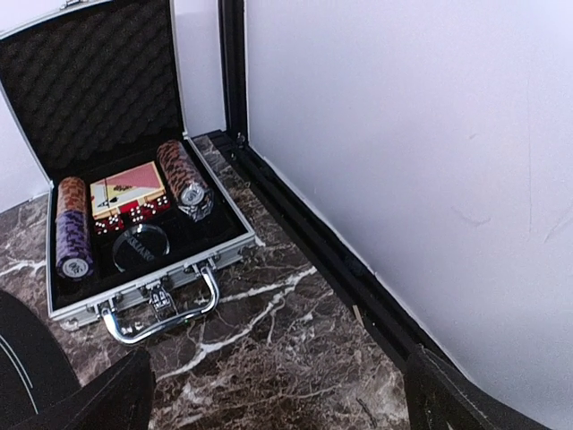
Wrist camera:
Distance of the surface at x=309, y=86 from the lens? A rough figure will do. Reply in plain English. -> In this image, the depth of the surface at x=309, y=86 is roughly 13 inches.
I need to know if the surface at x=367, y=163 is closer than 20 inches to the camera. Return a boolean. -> true
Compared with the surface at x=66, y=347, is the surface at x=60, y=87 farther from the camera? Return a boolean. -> true
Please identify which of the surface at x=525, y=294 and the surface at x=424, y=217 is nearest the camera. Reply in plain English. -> Of the surface at x=525, y=294 and the surface at x=424, y=217, the one in front from the camera's view is the surface at x=525, y=294.
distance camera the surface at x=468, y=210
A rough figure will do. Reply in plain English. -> The surface at x=468, y=210 has a depth from the camera of 8 inches.
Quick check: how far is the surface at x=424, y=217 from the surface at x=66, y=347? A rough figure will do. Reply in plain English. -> In the real scene, the surface at x=424, y=217 and the surface at x=66, y=347 are separated by 14 inches, point to point.
